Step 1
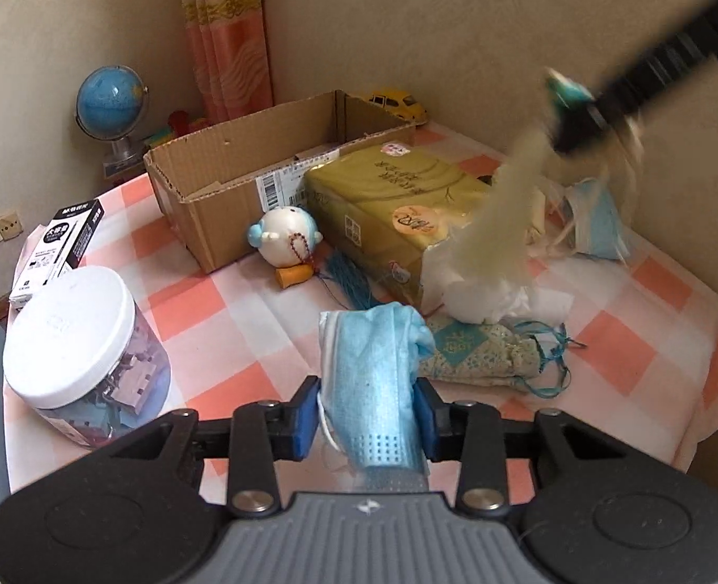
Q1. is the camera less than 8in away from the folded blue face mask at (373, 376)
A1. Yes

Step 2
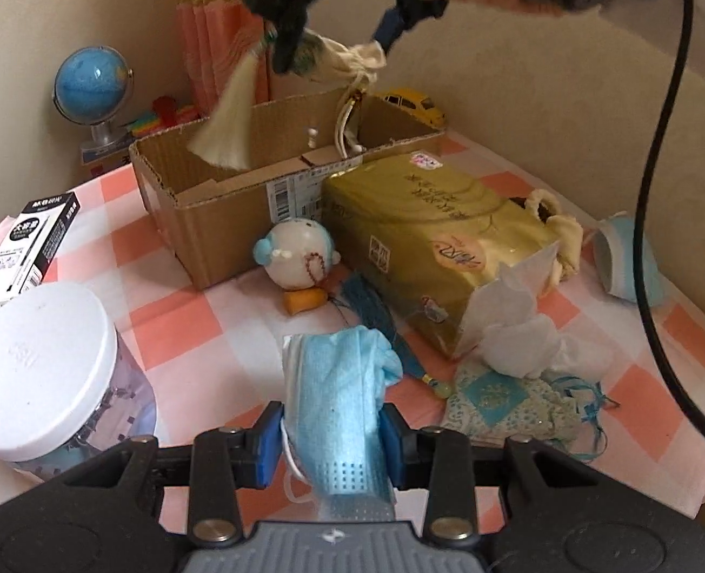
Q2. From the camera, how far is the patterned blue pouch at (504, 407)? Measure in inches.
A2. About 8in

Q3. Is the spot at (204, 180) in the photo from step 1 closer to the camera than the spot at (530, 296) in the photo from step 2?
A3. No

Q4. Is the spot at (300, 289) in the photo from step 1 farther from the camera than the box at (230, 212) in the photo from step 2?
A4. Yes

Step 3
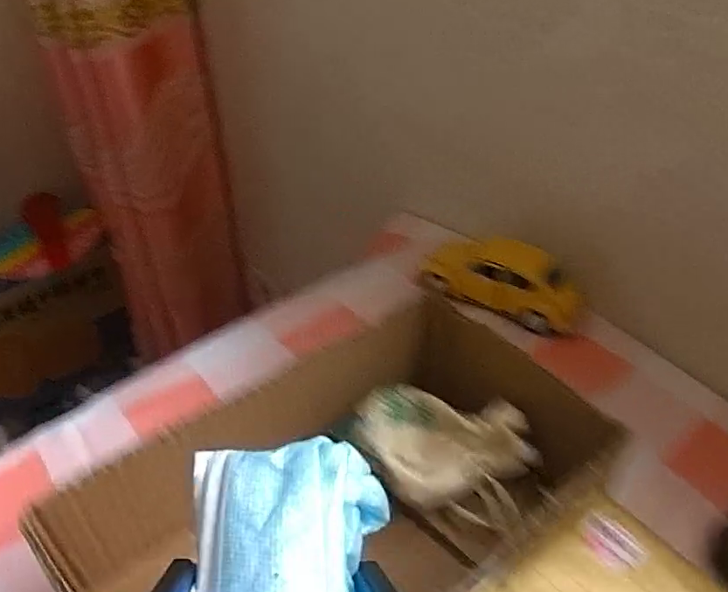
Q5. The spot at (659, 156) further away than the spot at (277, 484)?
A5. Yes

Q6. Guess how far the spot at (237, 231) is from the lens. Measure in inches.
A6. About 35in

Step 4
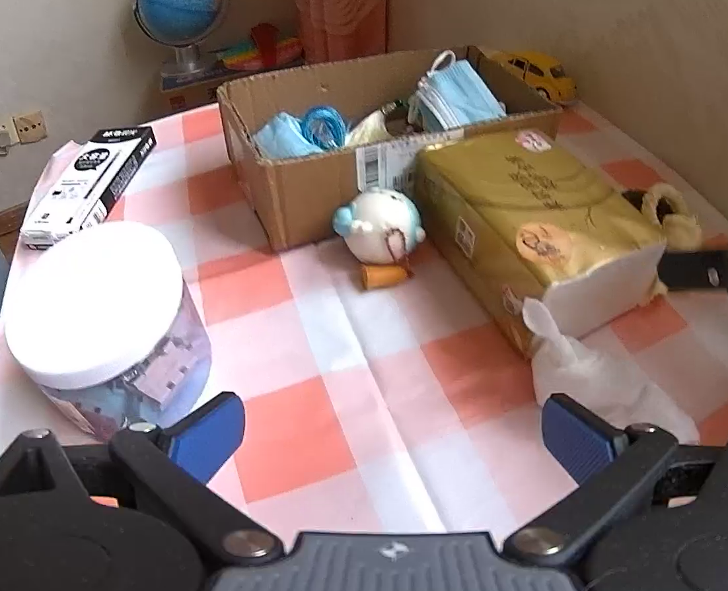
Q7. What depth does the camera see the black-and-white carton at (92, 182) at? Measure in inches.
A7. About 14in

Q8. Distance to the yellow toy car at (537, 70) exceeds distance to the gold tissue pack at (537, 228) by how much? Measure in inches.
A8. About 9in

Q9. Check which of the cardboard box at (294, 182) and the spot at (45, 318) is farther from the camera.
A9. The cardboard box at (294, 182)

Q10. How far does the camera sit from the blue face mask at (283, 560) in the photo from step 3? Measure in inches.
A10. About 5in

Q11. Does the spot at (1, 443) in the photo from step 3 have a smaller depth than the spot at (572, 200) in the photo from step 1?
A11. No

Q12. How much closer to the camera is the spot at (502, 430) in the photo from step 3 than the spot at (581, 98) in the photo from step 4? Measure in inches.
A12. 7in

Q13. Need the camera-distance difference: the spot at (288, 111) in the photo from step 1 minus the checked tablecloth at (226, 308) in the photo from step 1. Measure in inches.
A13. About 5in

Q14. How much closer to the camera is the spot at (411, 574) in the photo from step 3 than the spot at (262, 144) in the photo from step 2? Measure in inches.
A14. 3in

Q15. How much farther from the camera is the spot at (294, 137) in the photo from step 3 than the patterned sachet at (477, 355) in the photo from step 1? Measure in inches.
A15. 18in

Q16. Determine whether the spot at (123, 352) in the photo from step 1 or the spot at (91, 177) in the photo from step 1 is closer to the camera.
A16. The spot at (123, 352) in the photo from step 1

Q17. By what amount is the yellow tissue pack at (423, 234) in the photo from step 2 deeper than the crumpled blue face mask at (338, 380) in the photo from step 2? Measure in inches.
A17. About 3in

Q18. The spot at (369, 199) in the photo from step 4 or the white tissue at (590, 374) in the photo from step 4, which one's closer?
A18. The white tissue at (590, 374) in the photo from step 4

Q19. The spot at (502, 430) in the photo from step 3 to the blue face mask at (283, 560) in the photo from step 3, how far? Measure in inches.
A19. About 7in

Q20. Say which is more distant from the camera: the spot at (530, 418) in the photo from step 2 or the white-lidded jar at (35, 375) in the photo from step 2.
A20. The spot at (530, 418) in the photo from step 2

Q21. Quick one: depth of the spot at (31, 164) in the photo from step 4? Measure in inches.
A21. About 44in

